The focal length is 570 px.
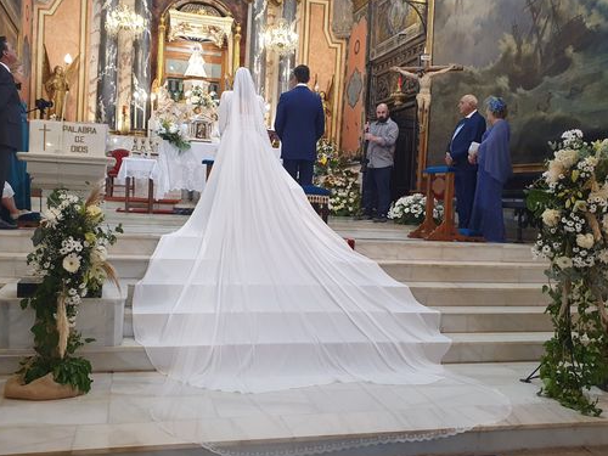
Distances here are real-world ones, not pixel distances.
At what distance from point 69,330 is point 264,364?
127 centimetres

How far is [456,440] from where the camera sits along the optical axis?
3.23 m

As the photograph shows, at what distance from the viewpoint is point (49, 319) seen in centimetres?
332

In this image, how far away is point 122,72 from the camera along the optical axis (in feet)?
40.1

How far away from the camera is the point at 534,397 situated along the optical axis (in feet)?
12.6

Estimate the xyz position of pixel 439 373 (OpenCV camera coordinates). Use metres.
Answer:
(0.95, 1.03, 4.10)

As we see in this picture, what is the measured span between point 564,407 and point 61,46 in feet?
39.2

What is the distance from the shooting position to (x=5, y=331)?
3.64m

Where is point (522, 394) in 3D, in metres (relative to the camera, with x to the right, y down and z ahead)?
(1.43, 1.09, 3.86)

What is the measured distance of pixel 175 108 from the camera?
12.3 m

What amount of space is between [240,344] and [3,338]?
1.54 m

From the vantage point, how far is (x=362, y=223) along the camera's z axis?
8.89m

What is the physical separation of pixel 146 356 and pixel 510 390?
246cm

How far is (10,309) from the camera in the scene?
3.62 m

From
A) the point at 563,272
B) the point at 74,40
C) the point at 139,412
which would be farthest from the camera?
the point at 74,40

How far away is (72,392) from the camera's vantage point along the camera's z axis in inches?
131

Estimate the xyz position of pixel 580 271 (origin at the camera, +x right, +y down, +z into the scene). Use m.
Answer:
(1.78, 0.28, 3.77)

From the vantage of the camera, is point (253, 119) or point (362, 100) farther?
point (362, 100)

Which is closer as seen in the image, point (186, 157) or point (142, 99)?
point (186, 157)

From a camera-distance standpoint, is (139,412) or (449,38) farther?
(449,38)

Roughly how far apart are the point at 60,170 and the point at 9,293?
108 centimetres

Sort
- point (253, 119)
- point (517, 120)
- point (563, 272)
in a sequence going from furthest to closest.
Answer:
point (517, 120) > point (253, 119) > point (563, 272)

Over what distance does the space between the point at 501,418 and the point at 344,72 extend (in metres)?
11.5
